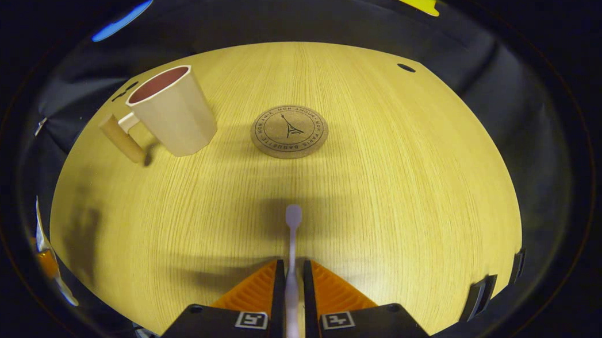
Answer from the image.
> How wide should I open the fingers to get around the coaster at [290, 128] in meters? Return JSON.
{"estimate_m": 0.096}
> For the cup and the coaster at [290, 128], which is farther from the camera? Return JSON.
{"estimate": "coaster"}
